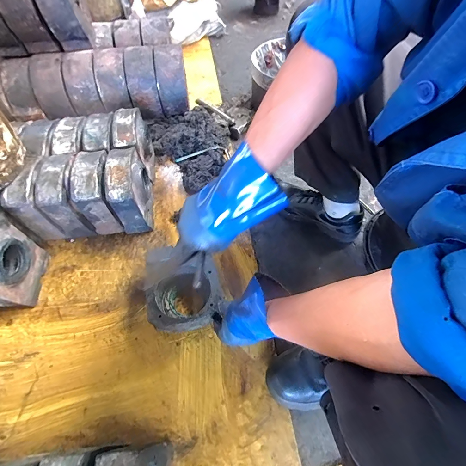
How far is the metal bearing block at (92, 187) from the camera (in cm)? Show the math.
Edges: (82, 151), (101, 235)
Actual size ≈ 22.5 cm
Size in the image = √((101 − 82)² + (235 − 151)²) = 86 px
Focal length ≈ 270 px
Depth = focal length × actual size ÷ size in the image = 270 × 22.5 ÷ 86 = 70.6 cm
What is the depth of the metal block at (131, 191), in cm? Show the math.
Edges: (126, 149), (131, 234)
Actual size ≈ 22.7 cm
Size in the image = √((131 − 126)² + (234 − 149)²) = 85 px
Depth = focal length × actual size ÷ size in the image = 270 × 22.7 ÷ 85 = 72.1 cm
